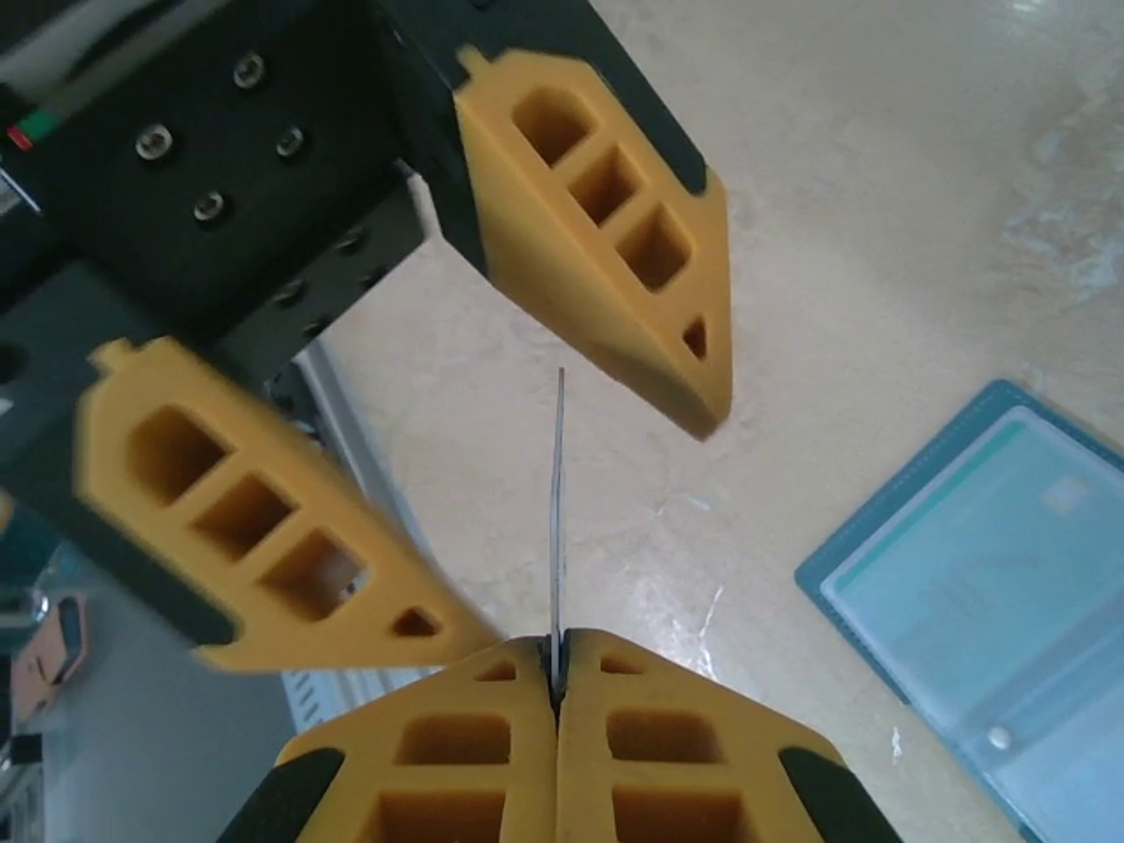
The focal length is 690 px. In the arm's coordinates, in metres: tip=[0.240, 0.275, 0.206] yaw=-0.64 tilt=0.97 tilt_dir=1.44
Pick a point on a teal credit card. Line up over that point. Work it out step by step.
Teal credit card: pixel (973, 580)
Going straight down, the gripper lands at: (887, 662)
Error right in the picture: about 0.031 m
Error up in the picture: about 0.025 m
Picture right, in the arm's axes = (cos(yaw), sin(yaw)) = (cos(-0.64), sin(-0.64)) = (0.802, -0.597)
Picture up, in the arm's axes = (-sin(yaw), cos(yaw)) = (0.597, 0.802)
Move = error right * picture right + error up * picture up = 0.031 * (0.802, -0.597) + 0.025 * (0.597, 0.802) = (0.040, 0.002) m
Target = tip + move = (0.240, 0.275) + (0.040, 0.002) = (0.280, 0.277) m
Length of the move = sqrt(0.040^2 + 0.002^2) = 0.040 m
Lined up before moving (within 0.02 m)? 0.040 >= 0.02, so no
